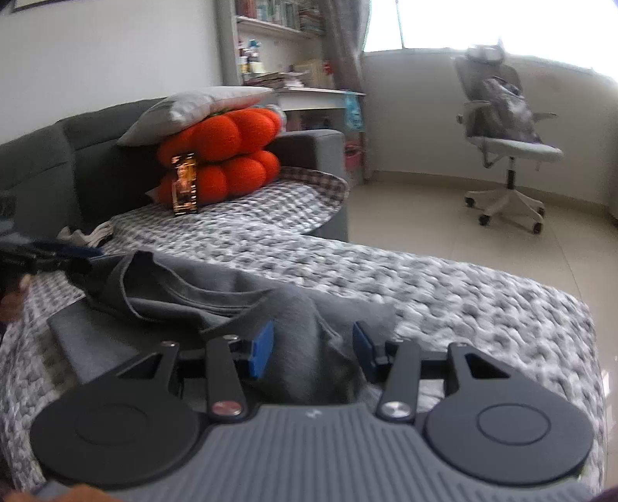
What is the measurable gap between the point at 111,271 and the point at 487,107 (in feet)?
5.76

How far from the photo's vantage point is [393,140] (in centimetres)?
215.3

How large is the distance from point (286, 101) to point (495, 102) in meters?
1.15

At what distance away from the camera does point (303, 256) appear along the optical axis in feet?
1.21

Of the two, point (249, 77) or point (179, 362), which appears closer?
point (179, 362)

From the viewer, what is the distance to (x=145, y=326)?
0.24 meters

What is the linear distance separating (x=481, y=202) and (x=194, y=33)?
2.00 meters

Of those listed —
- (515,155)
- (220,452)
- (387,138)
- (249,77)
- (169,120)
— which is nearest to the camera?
(220,452)

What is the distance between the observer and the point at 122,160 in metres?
0.79

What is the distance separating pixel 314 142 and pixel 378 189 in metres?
1.40

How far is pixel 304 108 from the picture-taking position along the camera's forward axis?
1.50 meters

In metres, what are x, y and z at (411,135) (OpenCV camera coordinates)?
(0.813, -0.919, 2.057)

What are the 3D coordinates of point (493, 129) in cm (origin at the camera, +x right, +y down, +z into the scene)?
(101.6, -68.0, 125.4)

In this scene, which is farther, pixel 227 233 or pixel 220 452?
pixel 227 233

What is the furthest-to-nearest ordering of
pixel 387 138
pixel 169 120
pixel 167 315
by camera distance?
pixel 387 138 → pixel 169 120 → pixel 167 315

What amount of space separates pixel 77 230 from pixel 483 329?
29.99 inches

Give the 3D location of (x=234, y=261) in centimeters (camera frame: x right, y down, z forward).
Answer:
(-10.2, 1.4, 38.4)

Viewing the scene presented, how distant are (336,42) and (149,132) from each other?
185.2cm

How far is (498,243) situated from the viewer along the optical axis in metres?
1.19

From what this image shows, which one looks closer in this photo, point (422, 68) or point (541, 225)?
point (541, 225)

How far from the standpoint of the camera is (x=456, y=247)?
47.05 inches

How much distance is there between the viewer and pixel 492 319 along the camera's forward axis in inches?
8.69

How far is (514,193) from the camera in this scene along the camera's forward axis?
1.38m
